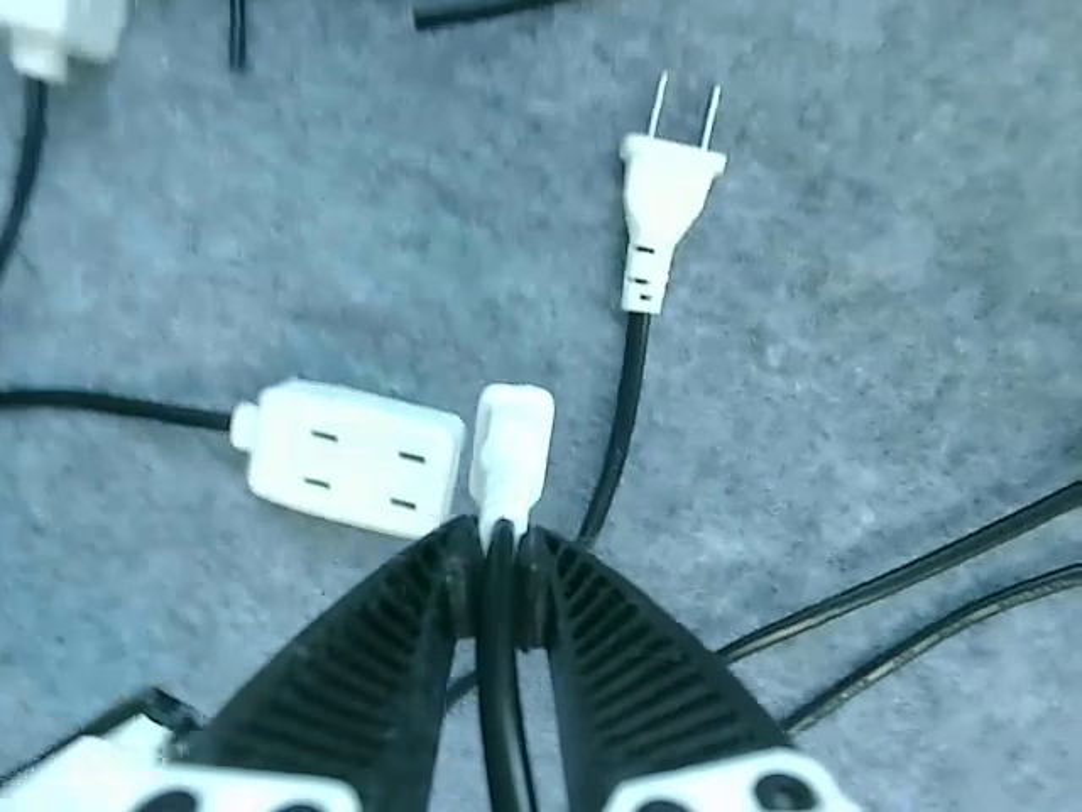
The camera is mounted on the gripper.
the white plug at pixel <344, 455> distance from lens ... 18.3 cm.
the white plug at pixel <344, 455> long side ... 5.6 cm.
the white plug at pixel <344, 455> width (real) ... 3.2 cm.
